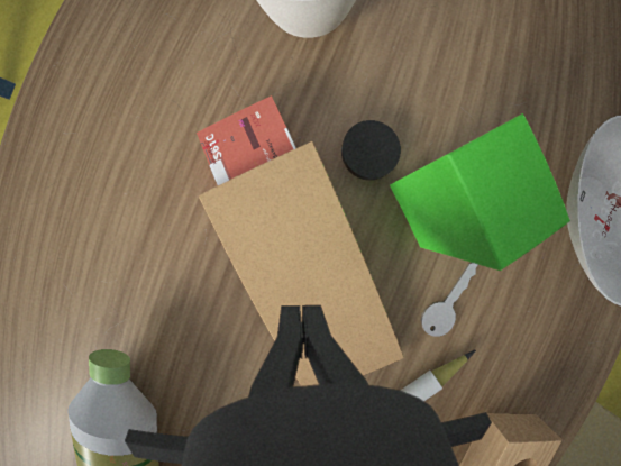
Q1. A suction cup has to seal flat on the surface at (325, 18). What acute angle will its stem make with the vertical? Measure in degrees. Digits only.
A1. 81

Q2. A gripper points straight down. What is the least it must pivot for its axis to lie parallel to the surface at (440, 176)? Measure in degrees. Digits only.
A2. 0

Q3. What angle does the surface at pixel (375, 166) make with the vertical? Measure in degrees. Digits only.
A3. 90

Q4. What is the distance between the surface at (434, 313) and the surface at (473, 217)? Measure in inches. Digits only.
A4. 4.9

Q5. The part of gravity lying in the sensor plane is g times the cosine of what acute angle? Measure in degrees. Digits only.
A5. 87

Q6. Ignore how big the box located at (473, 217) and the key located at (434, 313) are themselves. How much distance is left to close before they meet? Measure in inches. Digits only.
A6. 1.1

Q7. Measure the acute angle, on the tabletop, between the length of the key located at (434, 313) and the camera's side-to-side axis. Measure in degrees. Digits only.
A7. 64

